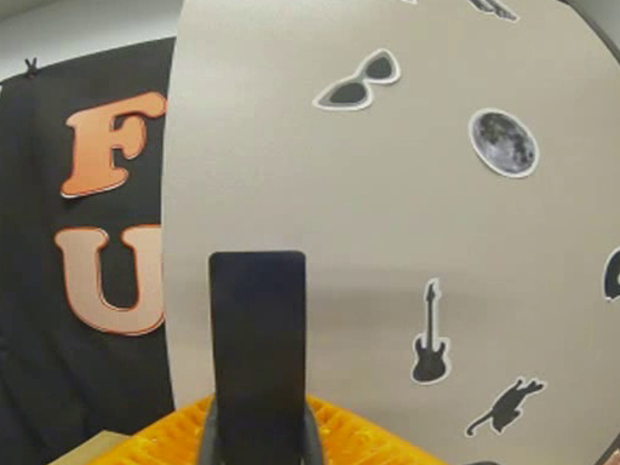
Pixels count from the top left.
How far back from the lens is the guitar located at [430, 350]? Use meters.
0.184 m
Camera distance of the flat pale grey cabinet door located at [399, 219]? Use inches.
7.4 in
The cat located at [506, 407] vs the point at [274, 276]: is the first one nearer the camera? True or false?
false
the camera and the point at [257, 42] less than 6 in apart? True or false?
false
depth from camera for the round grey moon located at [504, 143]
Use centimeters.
20.3 cm
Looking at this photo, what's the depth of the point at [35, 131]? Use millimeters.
612 mm
